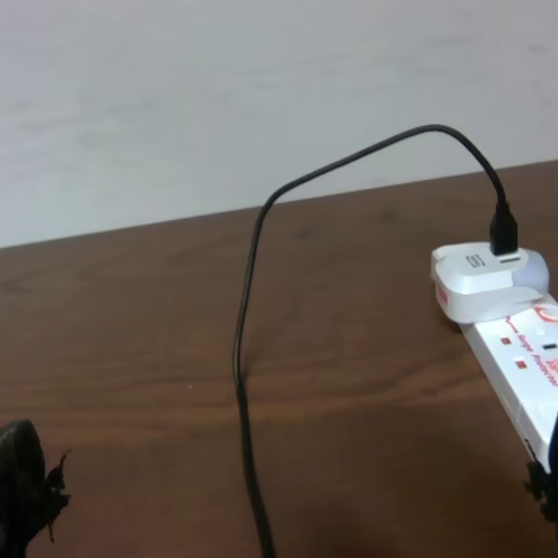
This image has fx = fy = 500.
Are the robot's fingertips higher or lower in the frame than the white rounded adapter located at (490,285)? In the frame, the robot's fingertips appear lower than the white rounded adapter located at (490,285).
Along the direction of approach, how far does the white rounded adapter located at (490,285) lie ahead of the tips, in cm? 21.9 centimetres.
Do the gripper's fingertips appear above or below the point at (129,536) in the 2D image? In the 2D image, the gripper's fingertips are above the point at (129,536).
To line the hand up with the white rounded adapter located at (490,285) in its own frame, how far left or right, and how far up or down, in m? Move 0.131 metres to the right and 0.068 metres down.
